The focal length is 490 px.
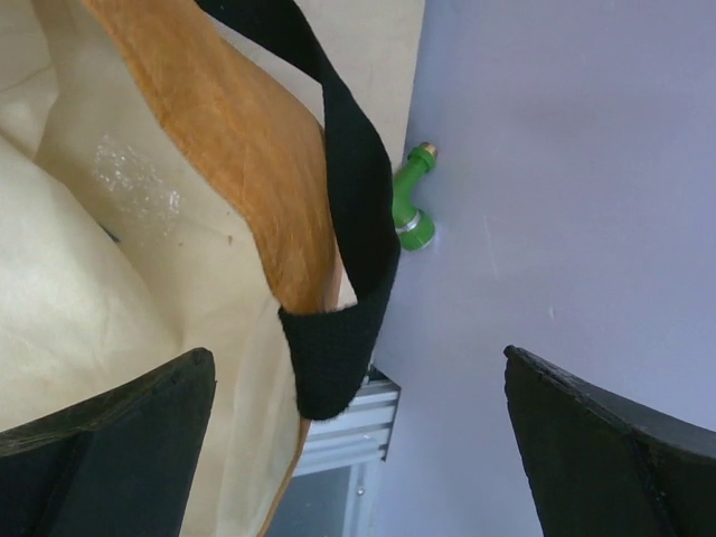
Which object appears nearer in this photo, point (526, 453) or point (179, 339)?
point (526, 453)

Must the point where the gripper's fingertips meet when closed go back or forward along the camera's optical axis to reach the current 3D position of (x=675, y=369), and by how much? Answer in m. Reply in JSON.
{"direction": "forward", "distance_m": 0.125}

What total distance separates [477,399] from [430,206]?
19.1 cm

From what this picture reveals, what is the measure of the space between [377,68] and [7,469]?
42.5cm

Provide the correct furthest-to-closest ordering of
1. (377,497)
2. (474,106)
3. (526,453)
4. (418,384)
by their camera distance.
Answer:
(377,497), (418,384), (474,106), (526,453)

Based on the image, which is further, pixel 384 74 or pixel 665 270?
pixel 384 74

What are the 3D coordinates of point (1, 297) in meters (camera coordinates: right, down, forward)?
(-0.197, 0.016, 0.268)

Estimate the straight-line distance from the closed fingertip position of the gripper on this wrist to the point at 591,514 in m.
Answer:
0.075

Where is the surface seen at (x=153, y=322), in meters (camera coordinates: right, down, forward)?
(-0.152, 0.041, 0.362)

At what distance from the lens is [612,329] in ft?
1.014

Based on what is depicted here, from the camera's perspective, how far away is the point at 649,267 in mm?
287

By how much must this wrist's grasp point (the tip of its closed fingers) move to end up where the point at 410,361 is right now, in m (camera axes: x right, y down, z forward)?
(0.056, 0.074, 0.379)

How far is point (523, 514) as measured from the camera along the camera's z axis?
0.383 metres

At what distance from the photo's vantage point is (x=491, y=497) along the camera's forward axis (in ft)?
1.363

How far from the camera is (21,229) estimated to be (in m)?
0.267

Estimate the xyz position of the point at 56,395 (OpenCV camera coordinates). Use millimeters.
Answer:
(-190, 80, 304)

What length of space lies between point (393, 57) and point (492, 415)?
1.070 ft

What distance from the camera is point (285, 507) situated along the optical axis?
54.7 cm

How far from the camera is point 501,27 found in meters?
0.395

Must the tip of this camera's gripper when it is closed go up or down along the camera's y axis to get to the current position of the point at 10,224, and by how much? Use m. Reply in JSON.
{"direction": "up", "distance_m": 0.052}

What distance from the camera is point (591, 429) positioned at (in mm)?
91

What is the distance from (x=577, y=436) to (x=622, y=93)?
0.910ft

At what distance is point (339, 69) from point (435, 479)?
0.403 metres

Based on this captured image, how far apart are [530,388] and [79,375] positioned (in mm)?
301

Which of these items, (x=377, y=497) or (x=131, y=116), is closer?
(x=131, y=116)

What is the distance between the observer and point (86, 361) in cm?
32.1

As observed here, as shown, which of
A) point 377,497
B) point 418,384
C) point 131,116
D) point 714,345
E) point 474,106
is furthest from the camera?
point 377,497
